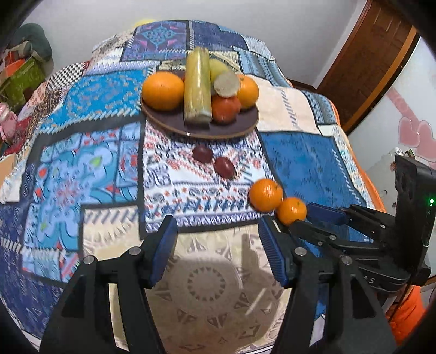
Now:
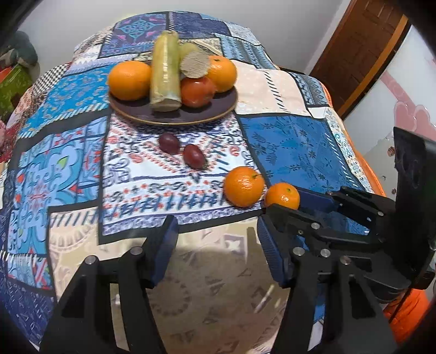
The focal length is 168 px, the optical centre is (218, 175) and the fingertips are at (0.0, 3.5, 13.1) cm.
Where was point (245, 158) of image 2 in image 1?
[265, 171]
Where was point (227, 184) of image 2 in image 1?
[252, 192]
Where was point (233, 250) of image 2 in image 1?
[257, 246]
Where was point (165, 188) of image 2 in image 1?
[202, 192]
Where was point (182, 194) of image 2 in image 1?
[216, 198]
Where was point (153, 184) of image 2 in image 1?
[192, 189]
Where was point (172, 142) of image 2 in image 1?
[206, 153]
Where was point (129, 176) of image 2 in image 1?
[169, 180]
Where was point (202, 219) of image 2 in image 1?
[233, 220]
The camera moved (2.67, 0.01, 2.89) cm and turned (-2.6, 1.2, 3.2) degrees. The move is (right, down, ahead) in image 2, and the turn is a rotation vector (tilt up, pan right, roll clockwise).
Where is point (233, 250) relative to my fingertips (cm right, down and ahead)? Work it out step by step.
Match in image 1: (257, 246)
Lens distortion: too large to triangulate
Estimated depth ~ 12.6 cm
Right of the camera ~ 1.2 cm
Down from the camera ~ 6.0 cm
From the fingertips = (right, down, depth) - fingertips = (1.2, 6.0, 12.6) - (0.0, 3.5, 13.1) = (1.2, 2.5, -0.5) cm
Between the fingers? no
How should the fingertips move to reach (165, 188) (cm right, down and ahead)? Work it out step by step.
Match in image 1: (202, 192)
Lens distortion: small
Without the rotation = (202, 192) rotated by (2.6, -1.2, -3.2) degrees = (199, 185)
Shift in x = 199 - 165 = 34 px
Pixels from centre = 199 - 218 = -19 px
Depth = (focal length * move right - pixels from centre * move ahead) / shift = (168 * 2.67 - (-19) * 2.89) / 34 = (448.56 - (-54.91)) / 34 = 503.47 / 34 = 14.8 cm
Right of the camera ~ -4.9 cm
Down from the camera ~ 1.1 cm
From the fingertips = (right, down, depth) - fingertips = (-4.9, 1.1, 14.8) - (0.0, 3.5, 13.1) = (-4.9, -2.4, 1.7) cm
Between the fingers? no
